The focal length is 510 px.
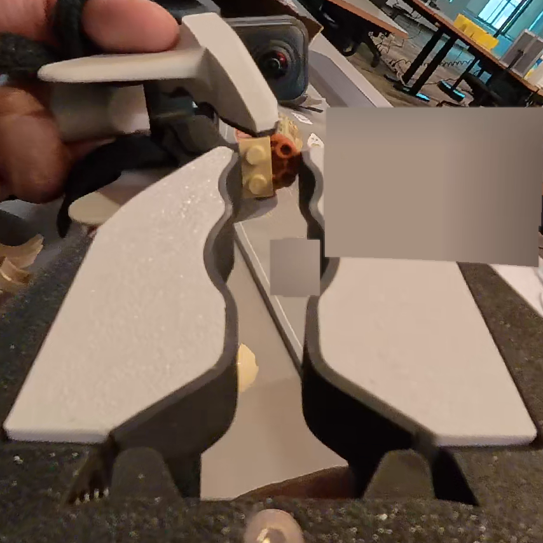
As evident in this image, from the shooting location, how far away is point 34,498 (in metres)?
0.061

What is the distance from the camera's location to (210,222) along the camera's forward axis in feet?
0.323

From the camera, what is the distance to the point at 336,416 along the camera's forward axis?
0.076 m

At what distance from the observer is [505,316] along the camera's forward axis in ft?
0.270

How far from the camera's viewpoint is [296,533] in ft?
0.184
